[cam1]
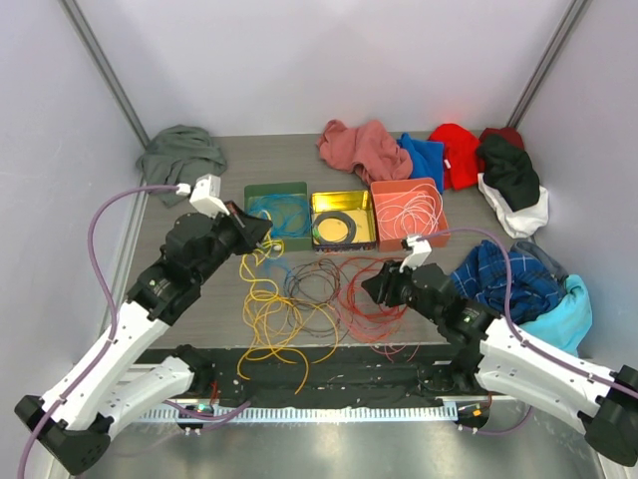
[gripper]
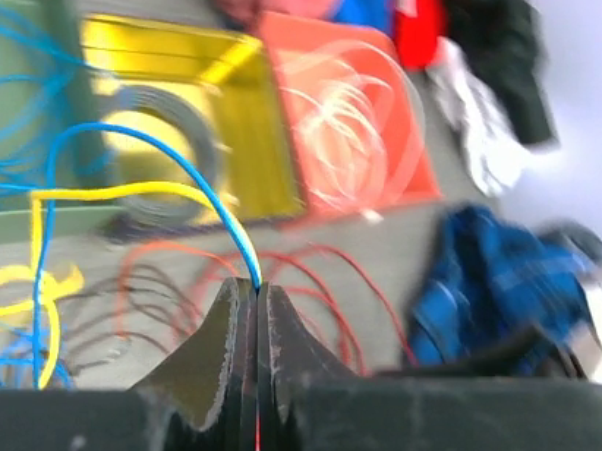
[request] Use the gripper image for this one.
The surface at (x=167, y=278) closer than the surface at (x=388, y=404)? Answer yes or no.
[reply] no
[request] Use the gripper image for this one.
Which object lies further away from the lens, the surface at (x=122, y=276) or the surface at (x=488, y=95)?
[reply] the surface at (x=488, y=95)
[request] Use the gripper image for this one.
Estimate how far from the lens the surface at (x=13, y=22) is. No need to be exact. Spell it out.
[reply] four hundred seventeen millimetres
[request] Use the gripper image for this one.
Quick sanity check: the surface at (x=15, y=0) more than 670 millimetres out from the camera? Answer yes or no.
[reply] no
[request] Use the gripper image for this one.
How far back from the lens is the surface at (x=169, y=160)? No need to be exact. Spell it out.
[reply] four hundred seventy-three millimetres
